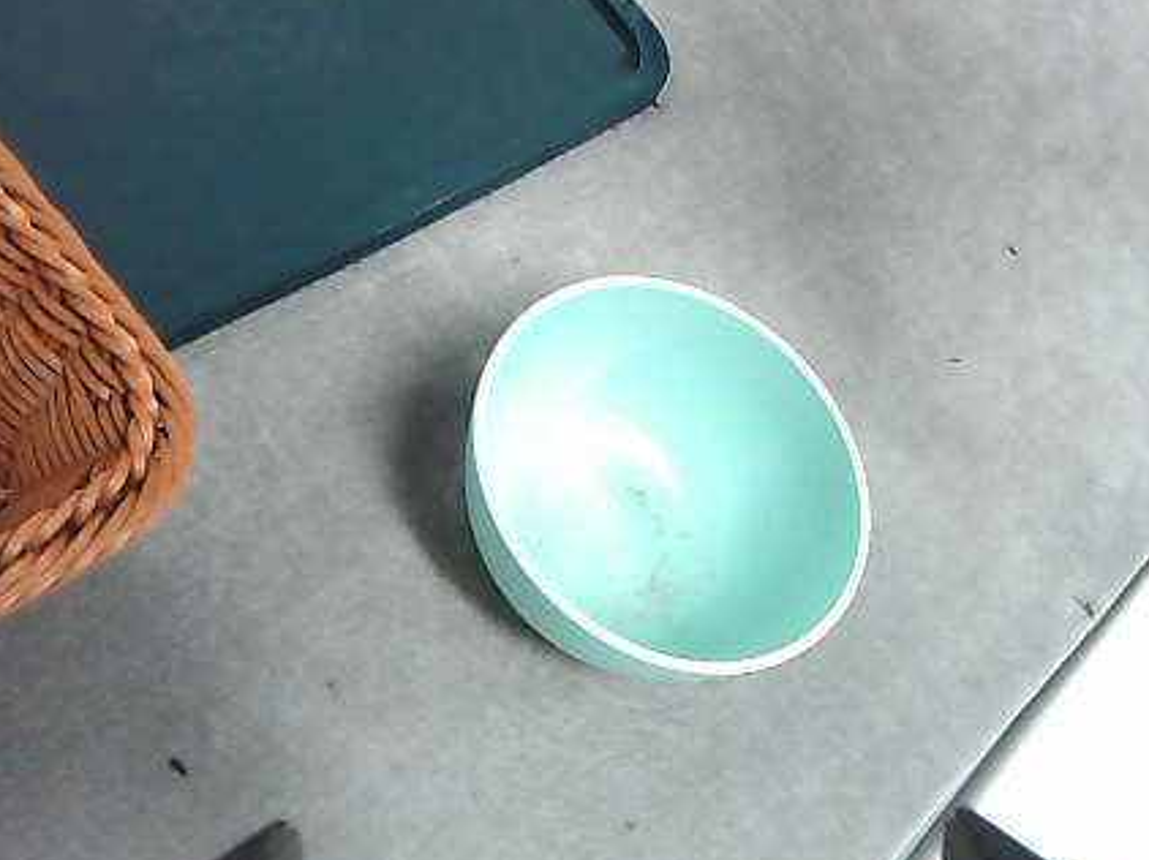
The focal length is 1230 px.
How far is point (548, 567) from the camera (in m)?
0.37
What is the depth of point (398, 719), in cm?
33.5
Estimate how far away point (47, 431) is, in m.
0.29
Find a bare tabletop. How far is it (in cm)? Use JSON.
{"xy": [1044, 284], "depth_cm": 52.2}
